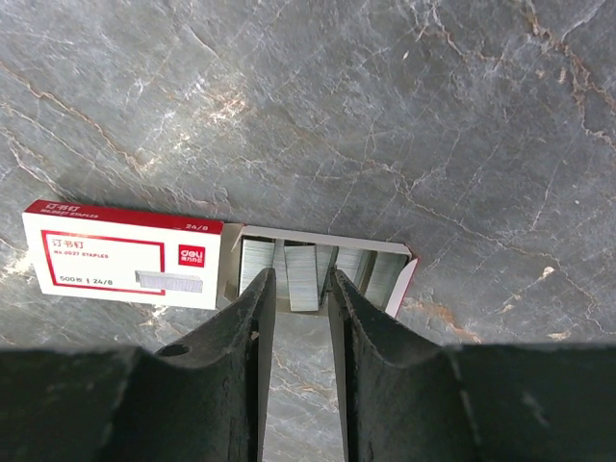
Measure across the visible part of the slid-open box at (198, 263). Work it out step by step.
Actual span ≈ 15.0 cm
Edge pixels: (28, 245), (407, 285)
Span in pixels = √((407 - 28)² + (285 - 245)²) = 381 px
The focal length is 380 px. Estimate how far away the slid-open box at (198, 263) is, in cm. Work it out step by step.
Depth = focal length × actual span / span in pixels = 380 × 15.0 / 381 = 15.0 cm
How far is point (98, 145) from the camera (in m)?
0.13
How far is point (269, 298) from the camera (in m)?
0.13
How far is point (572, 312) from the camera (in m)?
0.18
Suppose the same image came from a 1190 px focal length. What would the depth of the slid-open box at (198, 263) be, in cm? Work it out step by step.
Depth = focal length × actual span / span in pixels = 1190 × 15.0 / 381 = 46.9 cm
